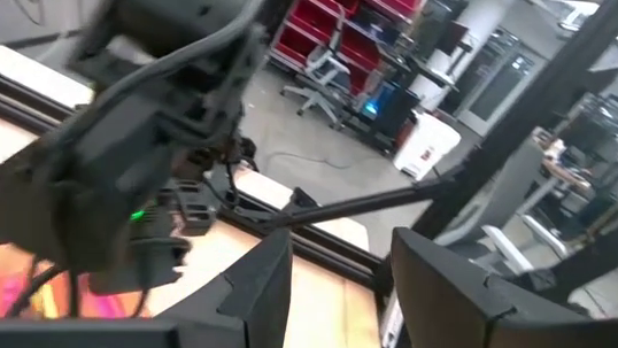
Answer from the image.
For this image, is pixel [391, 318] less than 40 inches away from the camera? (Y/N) Y
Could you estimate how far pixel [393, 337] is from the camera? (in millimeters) Close to 557 millimeters.
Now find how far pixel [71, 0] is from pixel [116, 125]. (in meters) Close to 3.285 meters.
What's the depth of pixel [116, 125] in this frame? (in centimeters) Somewhere near 16.9 centimeters.
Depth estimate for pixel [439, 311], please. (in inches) Around 3.0 inches.
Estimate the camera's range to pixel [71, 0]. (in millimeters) About 2726 millimeters from the camera.
